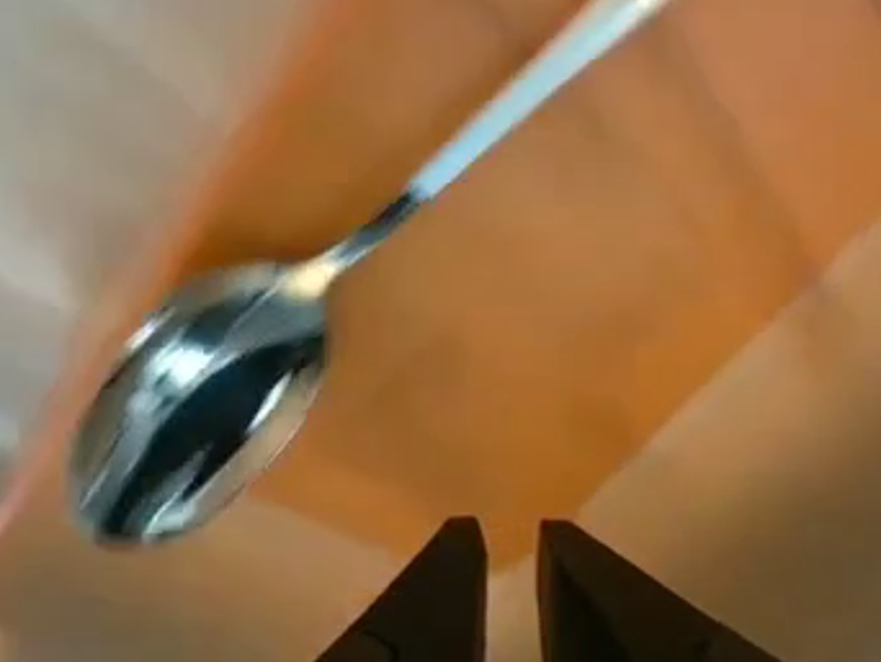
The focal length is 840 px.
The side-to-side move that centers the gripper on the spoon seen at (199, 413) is 4.8 centimeters to the left.
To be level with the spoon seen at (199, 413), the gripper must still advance 2.8 centimeters.
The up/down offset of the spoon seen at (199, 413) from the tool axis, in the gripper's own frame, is 0.9 centimeters up.
